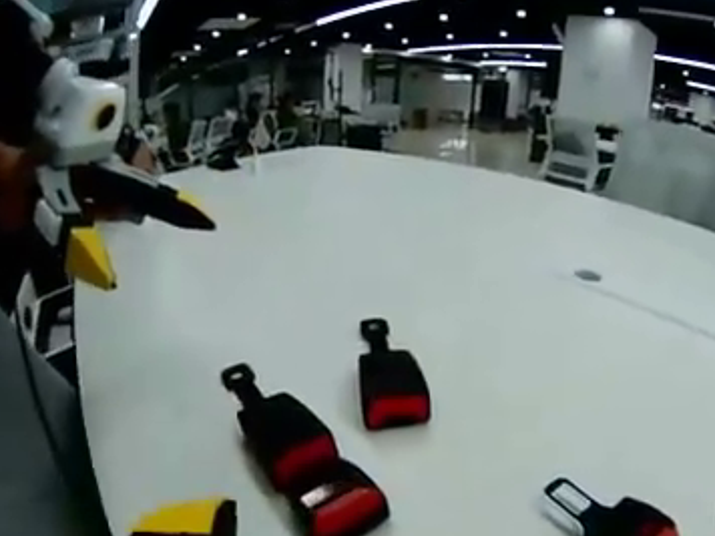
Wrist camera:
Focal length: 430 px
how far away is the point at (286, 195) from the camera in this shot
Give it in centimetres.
99.7
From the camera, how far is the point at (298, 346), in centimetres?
39.6
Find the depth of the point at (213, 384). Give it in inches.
13.7
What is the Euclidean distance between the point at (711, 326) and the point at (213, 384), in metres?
0.560
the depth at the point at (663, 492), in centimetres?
19.5
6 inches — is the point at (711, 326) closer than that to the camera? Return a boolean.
False
